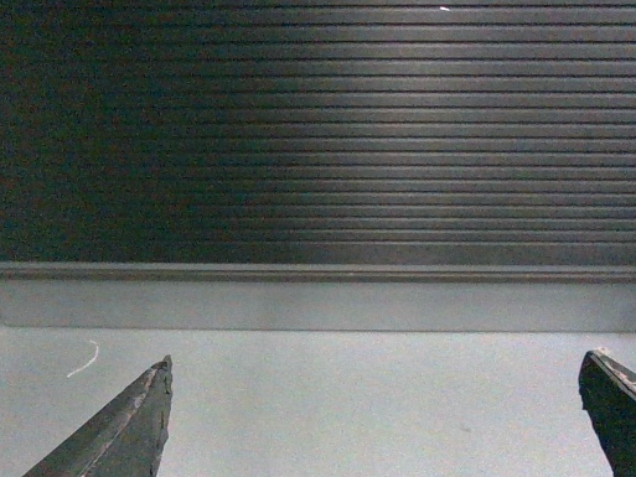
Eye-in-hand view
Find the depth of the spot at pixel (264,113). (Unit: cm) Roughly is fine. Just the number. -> 74
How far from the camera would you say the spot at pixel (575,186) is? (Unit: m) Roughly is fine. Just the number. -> 0.78
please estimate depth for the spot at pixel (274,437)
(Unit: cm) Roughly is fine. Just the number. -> 76
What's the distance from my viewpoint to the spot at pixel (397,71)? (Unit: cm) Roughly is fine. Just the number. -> 71
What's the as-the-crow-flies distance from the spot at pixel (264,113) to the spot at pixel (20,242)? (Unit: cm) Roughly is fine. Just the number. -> 48
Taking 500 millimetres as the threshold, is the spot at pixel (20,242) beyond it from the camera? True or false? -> true
